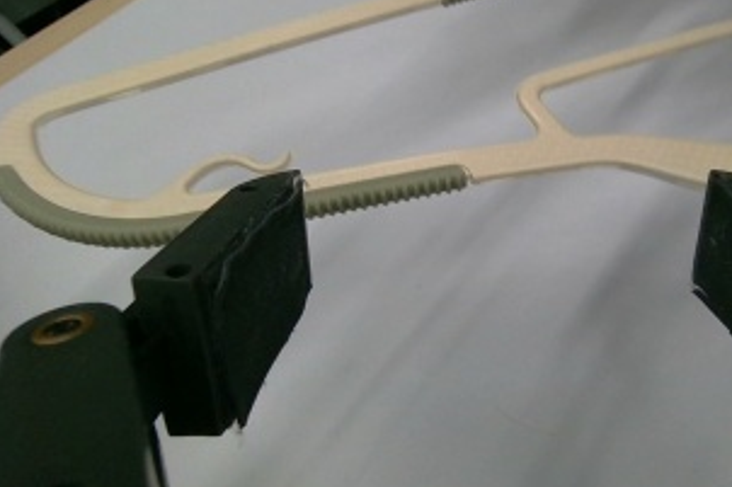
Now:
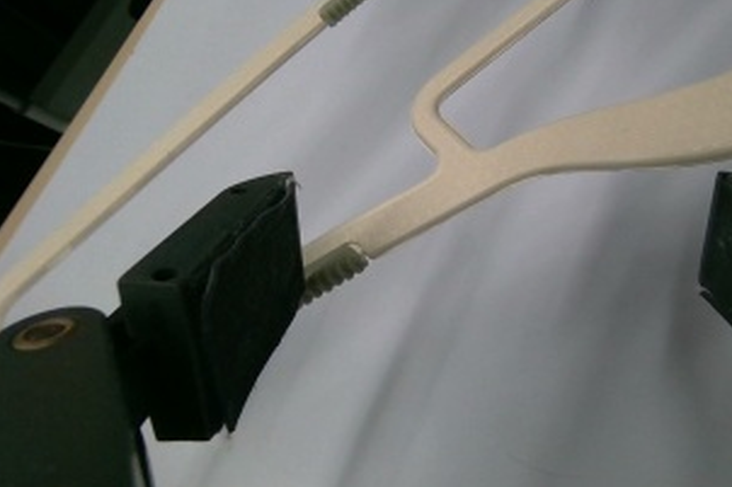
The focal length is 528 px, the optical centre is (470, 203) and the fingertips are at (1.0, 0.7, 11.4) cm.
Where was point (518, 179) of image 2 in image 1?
[602, 164]
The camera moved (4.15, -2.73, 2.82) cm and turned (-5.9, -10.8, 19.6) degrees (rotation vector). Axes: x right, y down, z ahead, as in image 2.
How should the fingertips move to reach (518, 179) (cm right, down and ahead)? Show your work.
In image 1: (602, 164)
Lens distortion: small
With the camera's turn undone = (602, 164) rotated by (5.9, 10.8, -19.6) degrees = (683, 41)
Disparity in x = 683 - 518 = 165 px
Pixels from centre = 683 - 470 = 213 px
Depth = (focal length * move right - pixels from centre * move ahead) / disparity = (528 * 4.15 - 213 * 2.82) / 165 = (2191.2 - 600.66) / 165 = 1590.54 / 165 = 9.6 cm
Right of the camera = (x - centre x) * depth / focal length = (518 - 470) * 9.6 / 528 = 0.9 cm
Down from the camera = (y - centre y) * depth / focal length = (179 - 203) * 9.6 / 528 = -0.4 cm
From the fingertips = (right, down, depth) - fingertips = (0.9, -0.4, 9.6) - (1.0, 0.7, 11.4) = (-0.1, -1.1, -1.8) cm
Between the fingers? maybe
